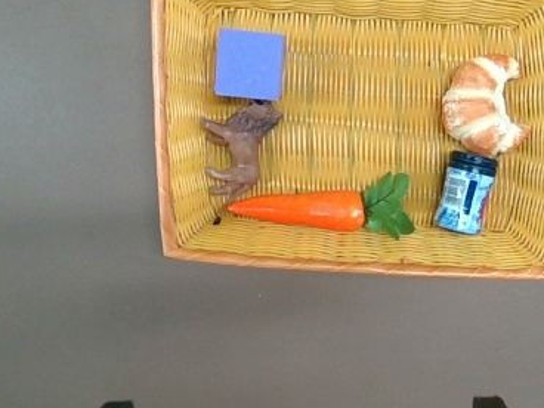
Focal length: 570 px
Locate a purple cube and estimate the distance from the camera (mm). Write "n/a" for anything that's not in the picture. (250, 62), 538 mm
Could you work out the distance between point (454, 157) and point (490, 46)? Roughly 121 mm.
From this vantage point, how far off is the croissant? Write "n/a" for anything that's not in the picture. Roughly 529 mm.
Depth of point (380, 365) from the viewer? Roughly 620 mm.
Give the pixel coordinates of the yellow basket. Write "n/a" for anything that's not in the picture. (364, 263)
